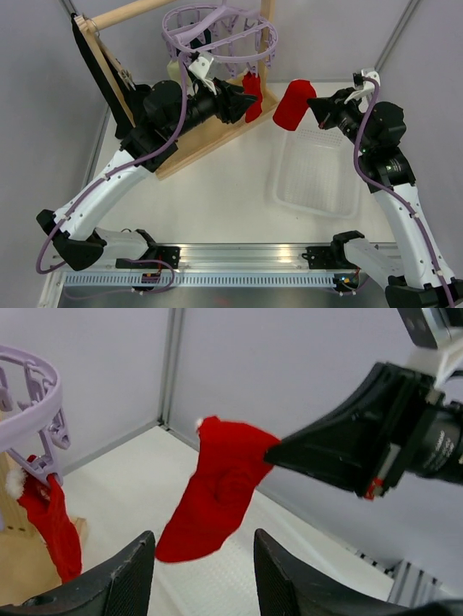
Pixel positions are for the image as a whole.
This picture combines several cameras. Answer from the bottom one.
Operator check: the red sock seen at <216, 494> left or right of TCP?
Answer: right
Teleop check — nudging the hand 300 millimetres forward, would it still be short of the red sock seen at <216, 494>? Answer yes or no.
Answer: no
